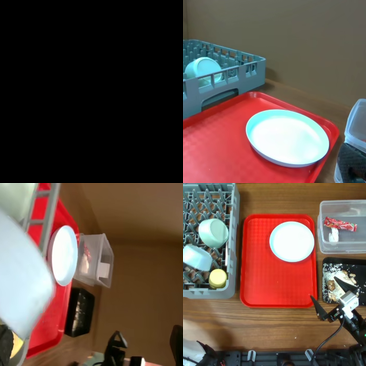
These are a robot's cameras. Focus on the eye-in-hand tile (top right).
**From the wrist camera, does the red tray at <196, 147> show up left or right of the gripper?**
Left

**L/R offset to the rack at <222, 81> from the tips? No need to be exact.**
11 cm left

**How big is the sideways gap from the hand to the plate at <287, 136>, and which way? No need to be exact.**
7 cm right

**How far must the end effector move forward until its tips are level with the rack at <222, 81>? No need to be exact.**
40 cm

